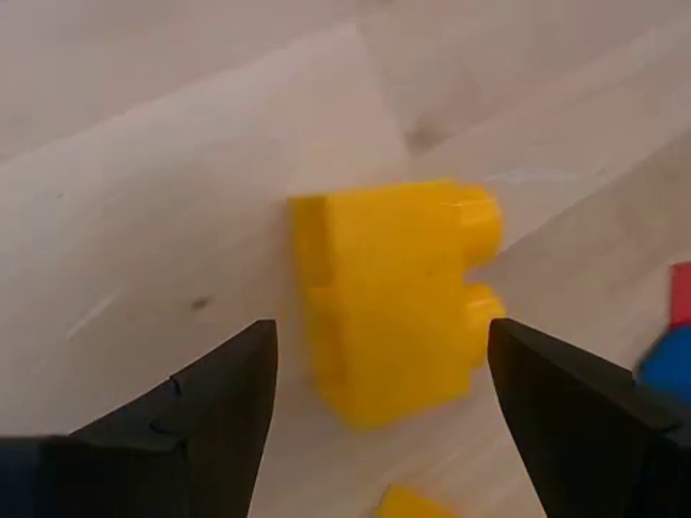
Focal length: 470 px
In terms of distance to the camera, between point column 314, row 147 and point column 497, row 76 the larger belongs to point column 497, row 76.
The distance from the camera to point column 426, row 156 comes out to 15.7 cm.
distance from point column 318, row 123 to point column 497, row 76 is roughly 6.9 cm
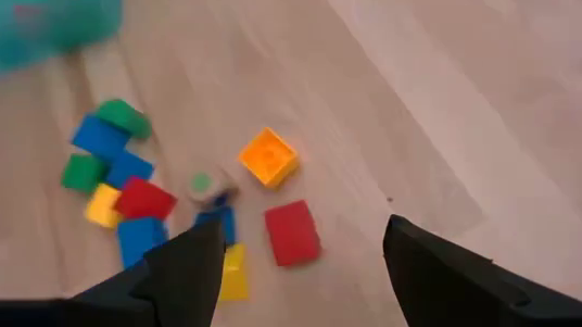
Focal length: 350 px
In terms of distance to the camera, between point column 2, row 39 and point column 299, row 211 the larger belongs to point column 2, row 39.
The distance from the camera to point column 447, row 253 comes out to 8.0 cm.
distance from point column 382, row 105 to point column 421, row 109 is roughly 2.8 cm
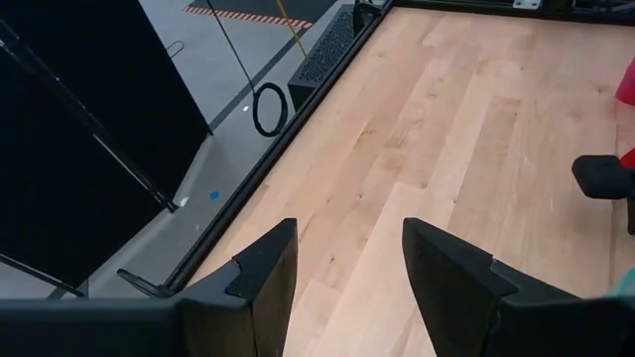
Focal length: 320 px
In terms of distance to the camera, between point column 345, row 292 and point column 291, row 215 the larger belongs to point column 291, row 215.
The distance from the camera to point column 177, row 218 comes out to 161.2 cm.
distance from point column 141, row 19 to point column 177, row 218 is roughly 91.8 cm
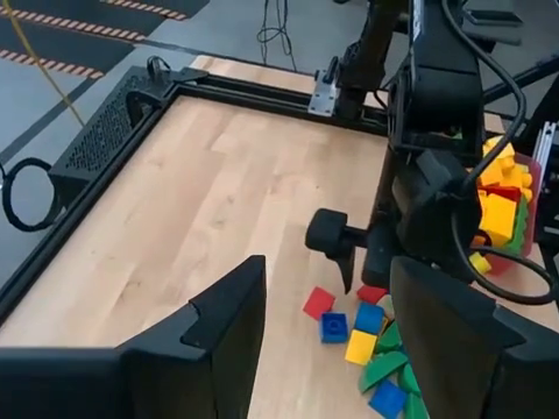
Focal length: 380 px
In terms of distance to the camera, between point column 118, row 318 and point column 44, row 144 the larger belongs to point column 44, row 144.
The distance from the camera to point column 11, row 65 comes out to 235.0 cm.
distance from point column 57, row 54 to point column 370, row 371 is roughly 281.8 cm
